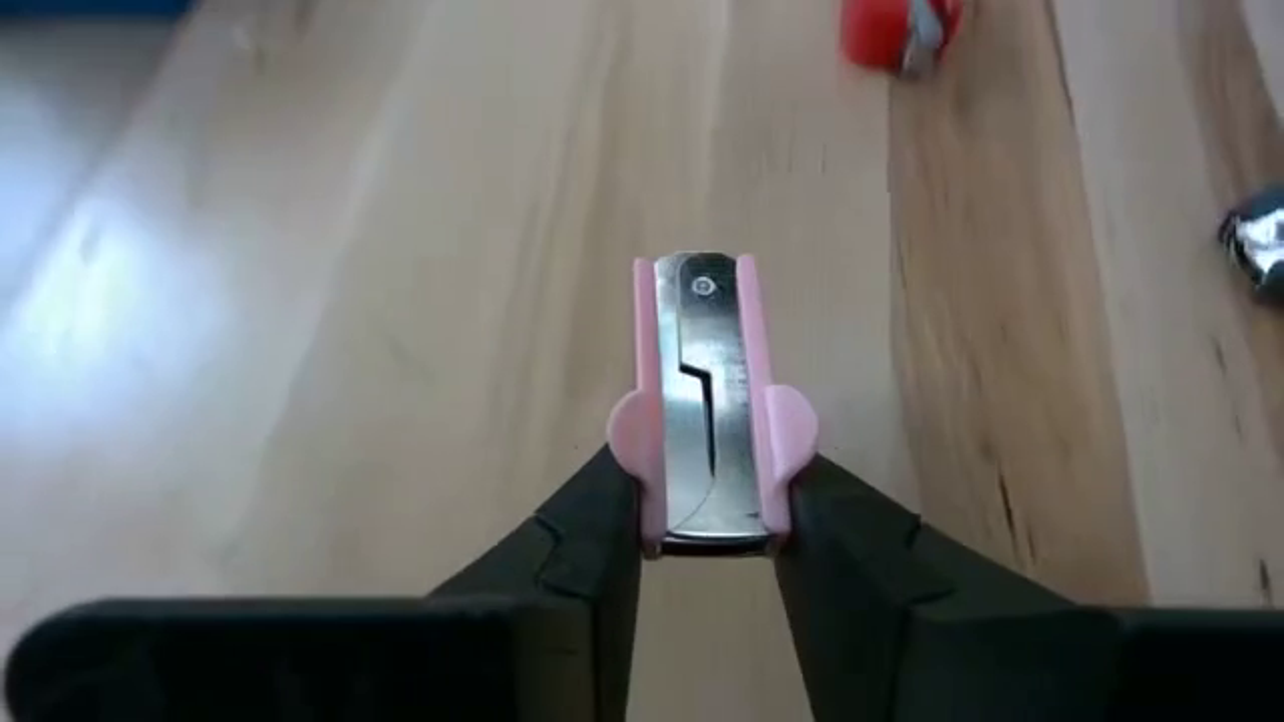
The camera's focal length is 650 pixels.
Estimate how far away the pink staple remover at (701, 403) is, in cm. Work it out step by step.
Real span ≈ 2.9 cm
Opposite edges: (616, 406), (804, 401)
Span in pixels = √((804 − 616)² + (406 − 401)²) = 188 px
Depth = focal length × real span ÷ span in pixels = 650 × 2.9 ÷ 188 = 10.0 cm
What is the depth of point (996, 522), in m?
0.125
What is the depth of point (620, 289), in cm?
15.7
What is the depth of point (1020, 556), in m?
0.122
